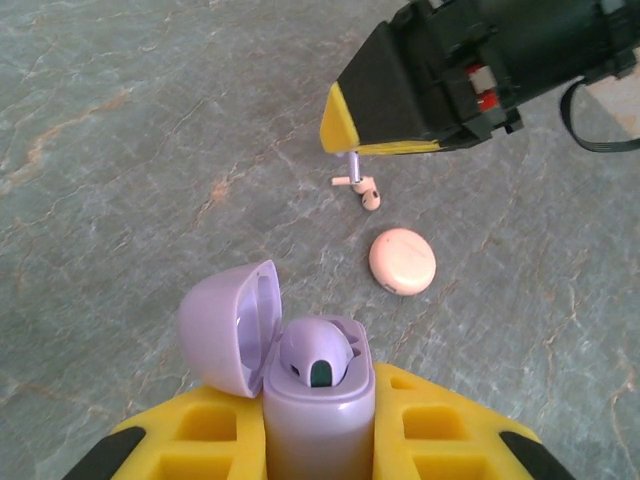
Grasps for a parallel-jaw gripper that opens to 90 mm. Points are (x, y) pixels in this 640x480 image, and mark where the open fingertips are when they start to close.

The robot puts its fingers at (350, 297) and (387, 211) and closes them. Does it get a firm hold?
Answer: No

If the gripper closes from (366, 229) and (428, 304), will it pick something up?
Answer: Yes

